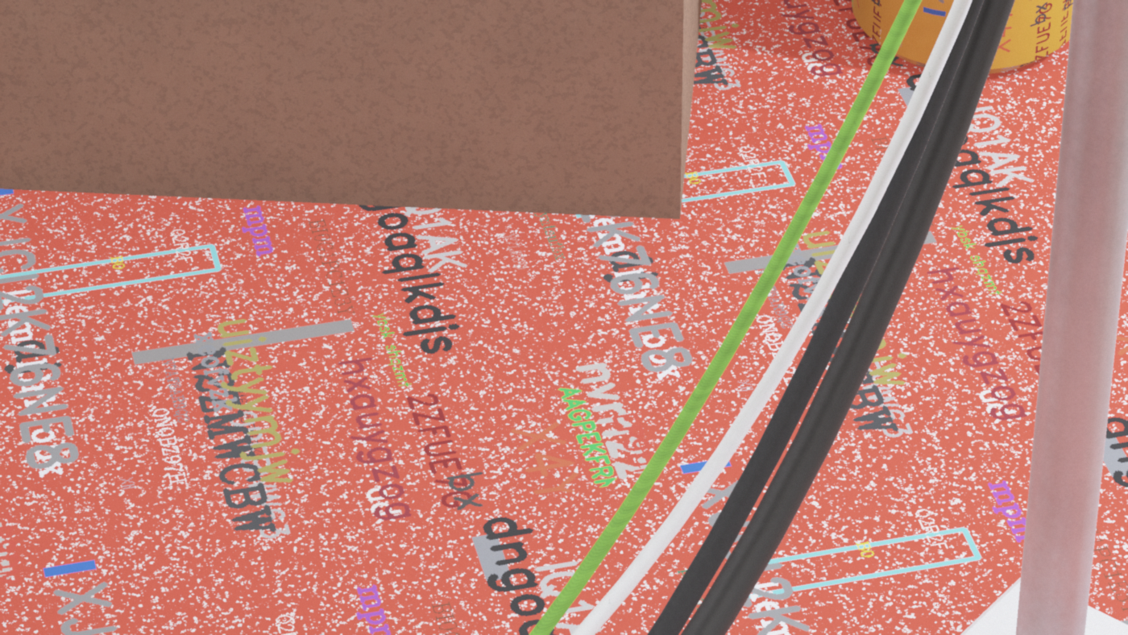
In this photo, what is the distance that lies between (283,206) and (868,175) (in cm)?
19.0

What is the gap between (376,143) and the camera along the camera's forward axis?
3.966 ft

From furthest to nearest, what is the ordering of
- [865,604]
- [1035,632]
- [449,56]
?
[449,56] → [865,604] → [1035,632]

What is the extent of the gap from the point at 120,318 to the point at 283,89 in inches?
3.53

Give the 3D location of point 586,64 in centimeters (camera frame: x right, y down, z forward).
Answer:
(0.7, -7.9, 118.4)

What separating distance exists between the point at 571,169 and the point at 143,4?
0.474 ft

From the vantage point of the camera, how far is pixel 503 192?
1217mm

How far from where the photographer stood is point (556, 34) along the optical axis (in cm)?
117.8

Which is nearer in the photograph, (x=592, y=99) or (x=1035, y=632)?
(x=1035, y=632)

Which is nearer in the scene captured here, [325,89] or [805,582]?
[805,582]

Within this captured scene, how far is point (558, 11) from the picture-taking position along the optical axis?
3.847ft

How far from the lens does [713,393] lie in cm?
114.7

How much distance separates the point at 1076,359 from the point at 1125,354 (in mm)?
240

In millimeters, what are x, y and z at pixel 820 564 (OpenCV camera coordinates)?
(73, 70, 1086)

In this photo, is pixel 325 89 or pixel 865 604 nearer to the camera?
pixel 865 604

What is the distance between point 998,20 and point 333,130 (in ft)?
1.380

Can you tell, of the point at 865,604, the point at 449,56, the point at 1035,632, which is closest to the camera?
the point at 1035,632

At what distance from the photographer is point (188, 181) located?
48.20 inches

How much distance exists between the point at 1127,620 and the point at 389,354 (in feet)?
0.800

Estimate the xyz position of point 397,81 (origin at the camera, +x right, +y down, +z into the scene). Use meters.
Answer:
(-0.052, -0.074, 1.194)

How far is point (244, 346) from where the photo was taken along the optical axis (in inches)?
45.93

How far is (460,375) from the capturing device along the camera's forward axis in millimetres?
1155

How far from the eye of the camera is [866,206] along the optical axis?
0.812m
